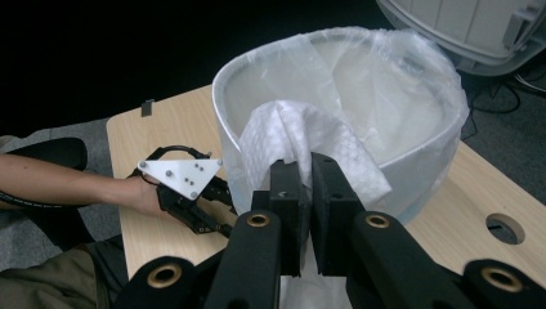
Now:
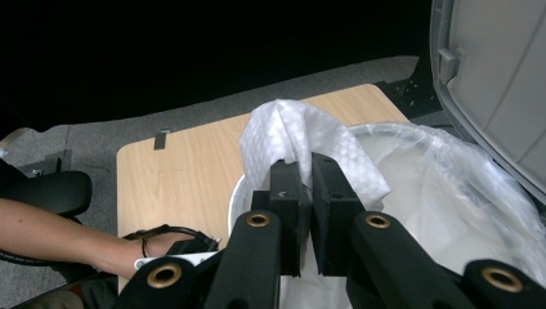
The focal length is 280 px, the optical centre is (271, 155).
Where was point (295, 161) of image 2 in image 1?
moved
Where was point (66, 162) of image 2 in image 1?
hidden
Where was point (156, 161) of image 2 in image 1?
[144, 126]
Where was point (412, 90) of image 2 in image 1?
hidden
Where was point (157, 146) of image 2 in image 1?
[144, 113]
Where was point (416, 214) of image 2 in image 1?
[372, 107]
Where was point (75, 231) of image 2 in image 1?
[77, 173]
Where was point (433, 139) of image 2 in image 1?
[374, 34]
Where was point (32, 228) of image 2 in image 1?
[37, 173]
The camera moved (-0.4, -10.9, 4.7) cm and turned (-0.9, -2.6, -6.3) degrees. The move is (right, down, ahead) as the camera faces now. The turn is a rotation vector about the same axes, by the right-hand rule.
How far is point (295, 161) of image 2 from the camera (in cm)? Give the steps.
In image 1: it moved, so can't triangulate
Depth: about 10.2 cm
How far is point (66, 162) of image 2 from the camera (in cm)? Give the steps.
In image 1: hidden, so can't triangulate
Depth: about 135.7 cm
